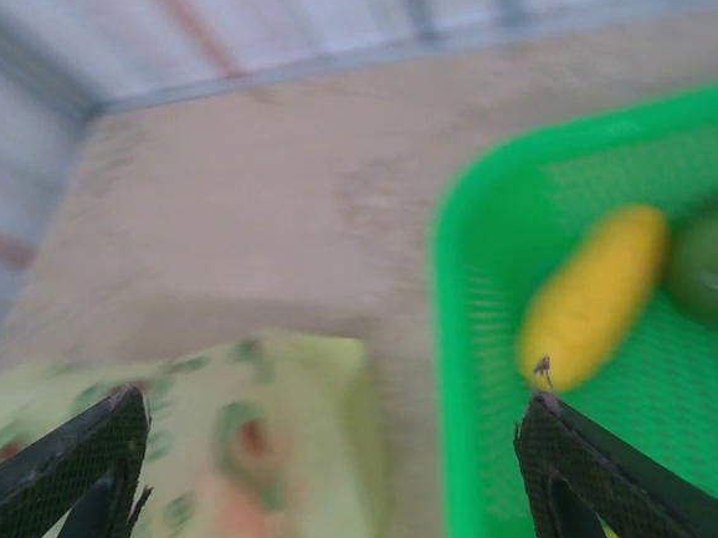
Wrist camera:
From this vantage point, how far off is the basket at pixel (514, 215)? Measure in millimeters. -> I'd estimate 302 millimeters.
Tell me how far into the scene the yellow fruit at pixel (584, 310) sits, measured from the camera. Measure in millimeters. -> Around 272 millimeters.
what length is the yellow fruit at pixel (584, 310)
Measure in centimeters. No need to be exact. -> I'd put the yellow fruit at pixel (584, 310) at 12 centimeters.
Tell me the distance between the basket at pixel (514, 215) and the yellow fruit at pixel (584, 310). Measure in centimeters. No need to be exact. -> 7 centimeters
